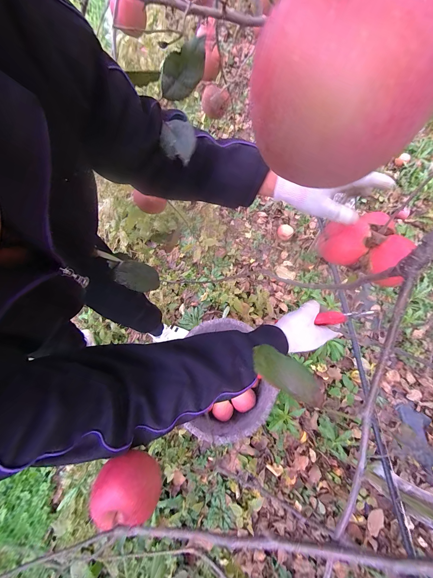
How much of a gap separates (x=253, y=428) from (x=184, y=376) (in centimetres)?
59.8

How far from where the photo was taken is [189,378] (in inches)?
12.17

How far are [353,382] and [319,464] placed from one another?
34.1cm

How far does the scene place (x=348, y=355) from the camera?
3.506 feet

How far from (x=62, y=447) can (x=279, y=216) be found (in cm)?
139.7

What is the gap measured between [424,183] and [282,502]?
169.6cm

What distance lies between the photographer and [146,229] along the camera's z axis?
4.334ft

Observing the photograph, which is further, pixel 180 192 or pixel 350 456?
pixel 350 456

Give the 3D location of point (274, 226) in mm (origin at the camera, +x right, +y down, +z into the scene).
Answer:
(322, -347, 1371)

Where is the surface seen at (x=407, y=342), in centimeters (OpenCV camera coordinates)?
(81.5, 22.9, 105.1)

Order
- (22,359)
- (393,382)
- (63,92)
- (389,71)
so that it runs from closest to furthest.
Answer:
(389,71)
(63,92)
(22,359)
(393,382)

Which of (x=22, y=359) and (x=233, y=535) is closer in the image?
(x=22, y=359)

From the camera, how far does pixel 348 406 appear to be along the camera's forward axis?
0.986 metres

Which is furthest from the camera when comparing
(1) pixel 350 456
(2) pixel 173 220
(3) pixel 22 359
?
(2) pixel 173 220

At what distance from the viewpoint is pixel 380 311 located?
1.129 m

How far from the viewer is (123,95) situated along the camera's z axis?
263mm

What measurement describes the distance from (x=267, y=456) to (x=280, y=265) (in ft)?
2.739

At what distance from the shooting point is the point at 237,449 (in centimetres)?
90.7

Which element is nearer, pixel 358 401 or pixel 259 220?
pixel 358 401

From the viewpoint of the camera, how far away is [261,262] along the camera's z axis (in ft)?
4.148

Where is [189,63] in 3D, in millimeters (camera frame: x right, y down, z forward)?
(-33, -270, 294)

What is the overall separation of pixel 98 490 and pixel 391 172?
1.867 meters

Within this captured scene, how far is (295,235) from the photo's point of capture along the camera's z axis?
1338 millimetres
